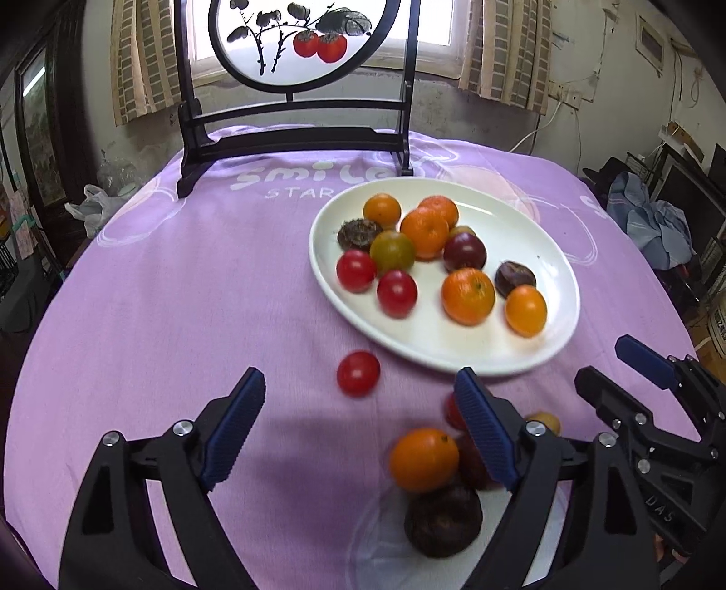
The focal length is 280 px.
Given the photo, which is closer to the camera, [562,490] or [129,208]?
[562,490]

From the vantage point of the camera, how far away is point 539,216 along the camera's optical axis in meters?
0.33

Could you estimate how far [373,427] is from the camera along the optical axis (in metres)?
0.16

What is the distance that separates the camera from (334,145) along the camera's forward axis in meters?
0.38

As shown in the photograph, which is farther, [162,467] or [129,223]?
[129,223]

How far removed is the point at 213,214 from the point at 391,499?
0.34 metres

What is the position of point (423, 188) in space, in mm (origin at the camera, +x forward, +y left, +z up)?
(313, -78, 133)

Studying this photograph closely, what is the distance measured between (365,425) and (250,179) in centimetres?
35.6

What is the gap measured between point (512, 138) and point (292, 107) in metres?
0.96

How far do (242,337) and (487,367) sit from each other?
0.17 metres

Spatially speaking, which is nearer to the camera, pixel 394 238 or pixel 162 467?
pixel 162 467

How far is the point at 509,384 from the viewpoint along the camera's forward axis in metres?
0.18

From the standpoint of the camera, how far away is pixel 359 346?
0.20 meters

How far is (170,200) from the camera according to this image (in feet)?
1.12

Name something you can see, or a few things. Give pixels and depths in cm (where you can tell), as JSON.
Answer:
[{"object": "dark brown fruit", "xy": [443, 520], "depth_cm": 10.8}, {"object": "red tomato", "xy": [358, 373], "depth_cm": 16.3}, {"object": "white oval plate", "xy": [499, 234], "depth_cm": 28.5}, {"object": "round painted screen", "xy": [295, 40]}]

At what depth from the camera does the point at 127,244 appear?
10.19 inches

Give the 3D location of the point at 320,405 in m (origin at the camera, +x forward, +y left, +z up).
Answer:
(0.170, 0.025, -0.069)

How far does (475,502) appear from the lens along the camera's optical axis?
0.11 meters
